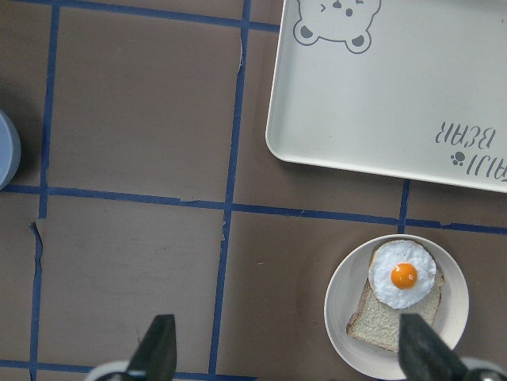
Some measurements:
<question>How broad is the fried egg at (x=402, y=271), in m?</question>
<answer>approximately 0.090 m</answer>
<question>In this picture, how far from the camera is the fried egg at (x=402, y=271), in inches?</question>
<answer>approximately 18.8 in</answer>
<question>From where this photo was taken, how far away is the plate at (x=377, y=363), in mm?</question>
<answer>approximately 508 mm</answer>
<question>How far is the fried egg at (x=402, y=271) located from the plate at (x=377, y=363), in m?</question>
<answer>approximately 0.138 m</answer>
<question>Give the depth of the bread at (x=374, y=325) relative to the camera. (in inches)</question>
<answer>approximately 19.5 in</answer>
